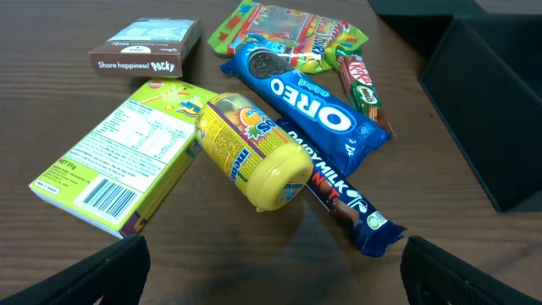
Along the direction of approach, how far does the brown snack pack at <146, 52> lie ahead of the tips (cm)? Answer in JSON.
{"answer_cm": 18.6}
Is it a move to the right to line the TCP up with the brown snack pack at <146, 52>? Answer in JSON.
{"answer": false}
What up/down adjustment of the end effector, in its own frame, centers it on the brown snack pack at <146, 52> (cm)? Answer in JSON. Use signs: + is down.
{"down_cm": -4.6}
